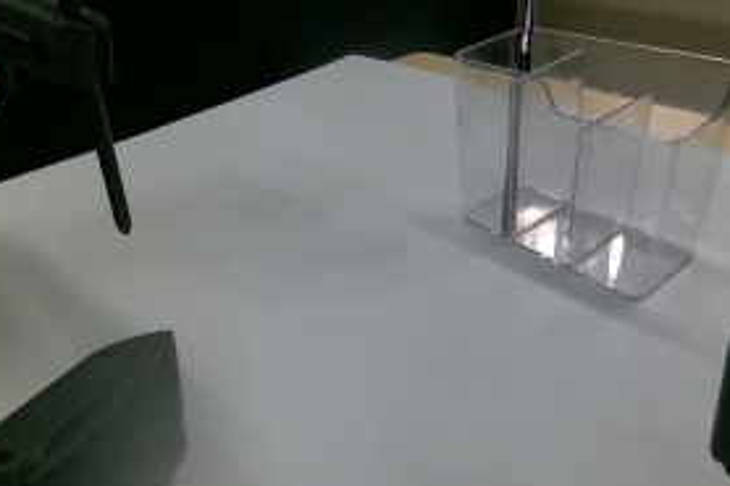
300 millimetres of clearance, enough for the organizer at column 594, row 158?
Answer:
Yes.
